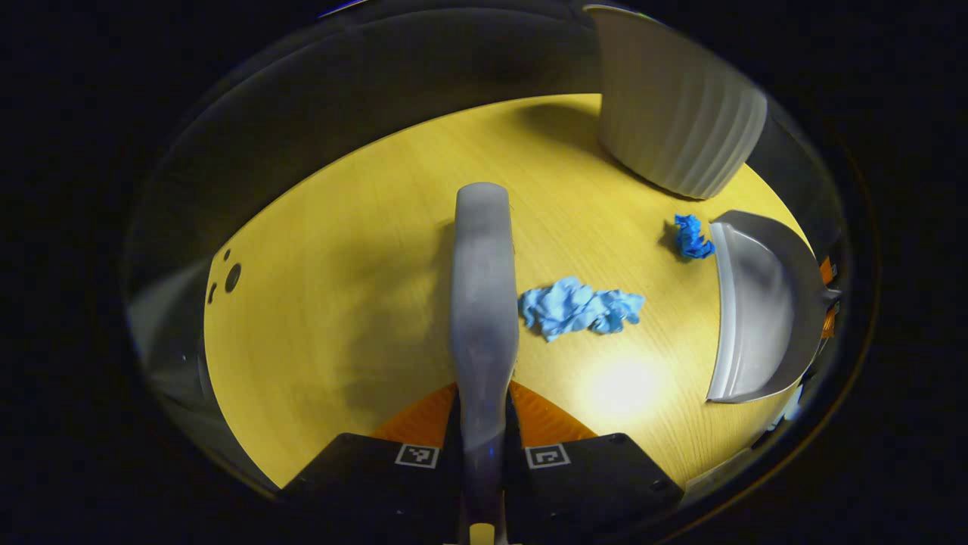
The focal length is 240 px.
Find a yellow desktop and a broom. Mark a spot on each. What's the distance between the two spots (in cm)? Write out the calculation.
Yellow desktop: at (340, 303), depth ~ 18.6 cm
Broom: at (484, 303), depth ~ 12.6 cm
Difference across the image ~ 12.7 cm
Depth difference = 18.6 - 12.6 = 6.0 cm
Distance = sqrt(difference across the image**2 + depth difference**2) = sqrt(12.7**2 + 6.0**2) = 14.0 cm
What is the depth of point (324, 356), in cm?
16.6
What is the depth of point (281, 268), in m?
0.22
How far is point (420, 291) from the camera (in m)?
0.18
